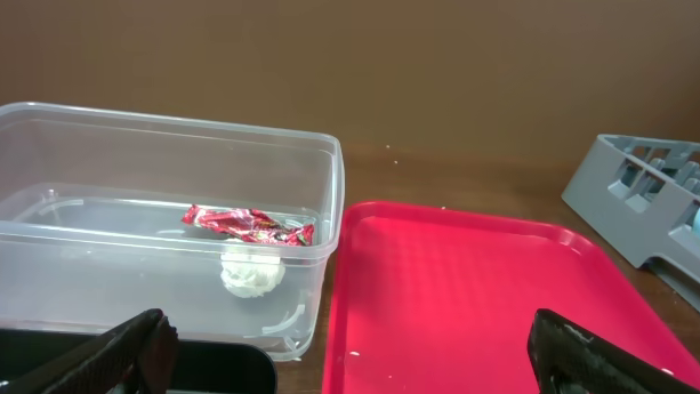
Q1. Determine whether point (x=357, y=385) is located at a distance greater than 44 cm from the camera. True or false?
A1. False.

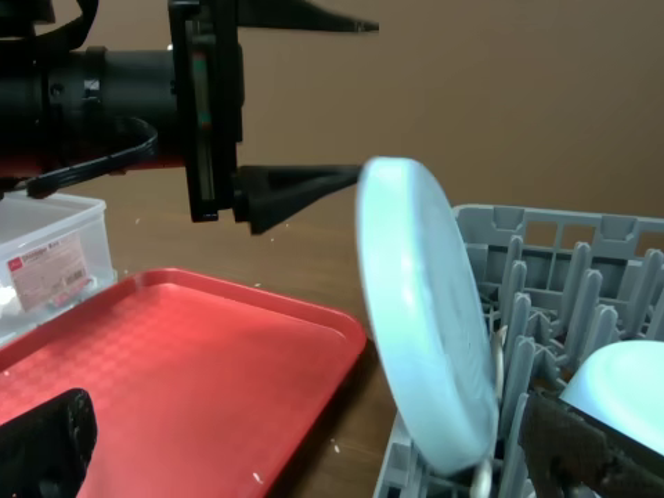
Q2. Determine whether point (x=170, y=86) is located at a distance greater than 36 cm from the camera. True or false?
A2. False.

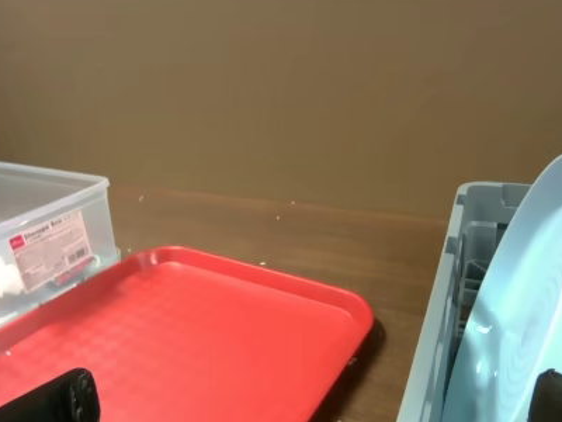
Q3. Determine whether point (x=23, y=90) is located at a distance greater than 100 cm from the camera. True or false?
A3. False.

